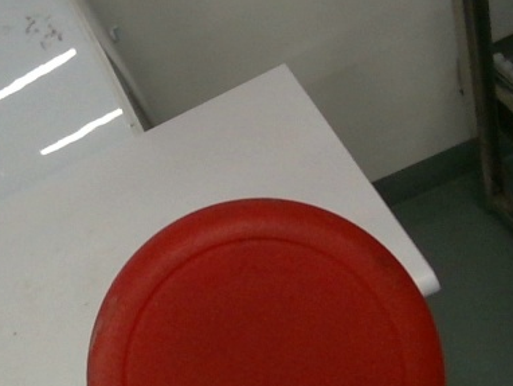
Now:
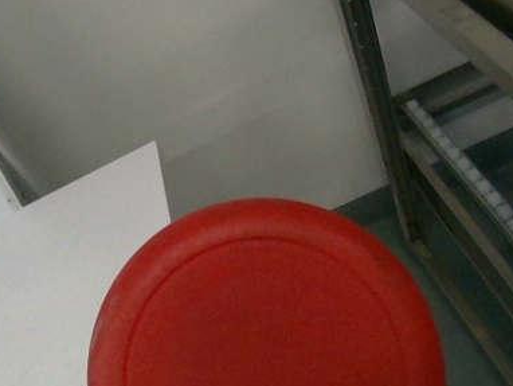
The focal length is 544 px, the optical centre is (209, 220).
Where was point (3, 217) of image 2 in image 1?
[124, 142]
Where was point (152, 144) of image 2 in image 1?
[283, 66]
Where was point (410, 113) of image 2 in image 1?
[499, 64]
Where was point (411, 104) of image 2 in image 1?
[500, 55]
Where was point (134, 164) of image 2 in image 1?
[267, 85]
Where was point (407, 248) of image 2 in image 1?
[486, 204]
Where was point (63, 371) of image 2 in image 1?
hidden
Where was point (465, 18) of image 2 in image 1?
out of view
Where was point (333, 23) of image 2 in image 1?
out of view
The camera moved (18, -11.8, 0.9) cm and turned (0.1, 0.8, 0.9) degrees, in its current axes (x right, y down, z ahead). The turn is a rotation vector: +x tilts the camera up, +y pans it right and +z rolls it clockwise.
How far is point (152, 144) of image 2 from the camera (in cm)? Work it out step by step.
Match in image 1: (283, 66)
Lens distortion: small
Corrected for the turn = (283, 66) rotated by (-0.1, -0.8, -0.9) degrees = (273, 66)
Shift in x = 273 - 152 = 121 px
Pixels from centre = 273 - 209 = 64 px
Depth = (focal length × move right - pixels from centre × move ahead) / shift = (544 × 18 - 64 × 0.9) / 121 = (9792 - 57.6) / 121 = 9734.4 / 121 = 80.4 cm
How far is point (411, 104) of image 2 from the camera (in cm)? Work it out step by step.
Match in image 1: (500, 55)
Lens distortion: small
Corrected for the turn = (500, 55) rotated by (-0.1, -0.8, -0.9) degrees = (488, 53)
Shift in x = 488 - 411 = 77 px
Pixels from centre = 488 - 209 = 279 px
Depth = (focal length × move right - pixels from centre × move ahead) / shift = (544 × 18 - 279 × 0.9) / 77 = (9792 - 251.1) / 77 = 9540.9 / 77 = 123.9 cm
